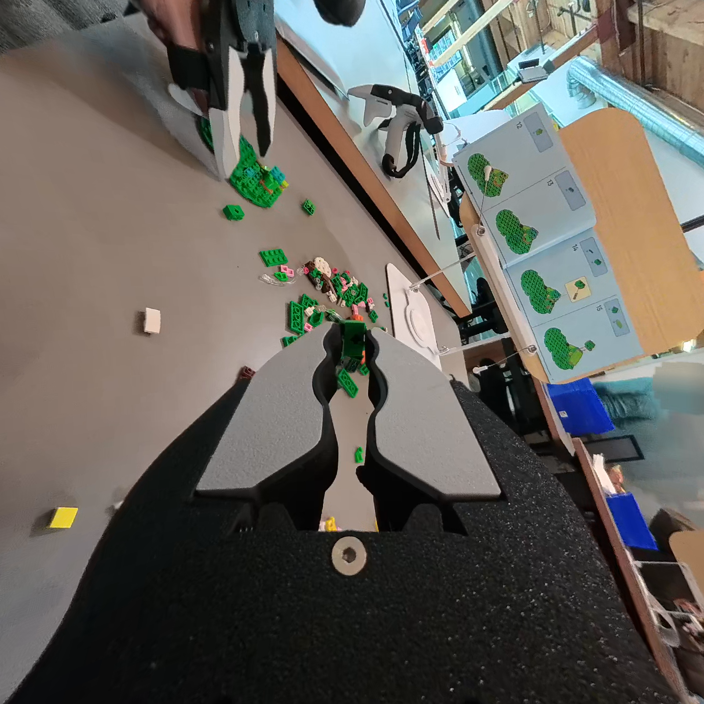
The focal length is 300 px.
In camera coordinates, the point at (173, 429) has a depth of 18.3 cm.
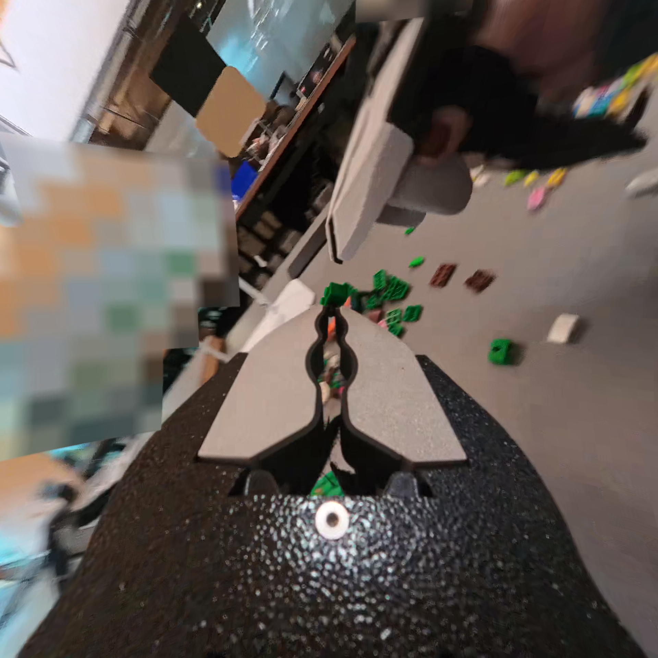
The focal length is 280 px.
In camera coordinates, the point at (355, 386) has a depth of 8.3 cm.
